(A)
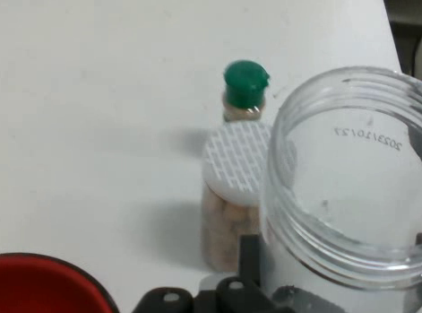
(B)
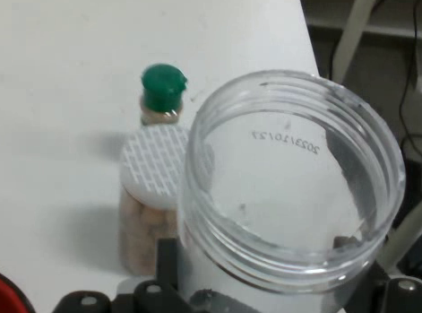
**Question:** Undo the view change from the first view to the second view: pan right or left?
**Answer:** Left

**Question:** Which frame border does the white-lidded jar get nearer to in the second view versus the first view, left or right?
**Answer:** Left

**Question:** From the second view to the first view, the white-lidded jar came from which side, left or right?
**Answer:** Left

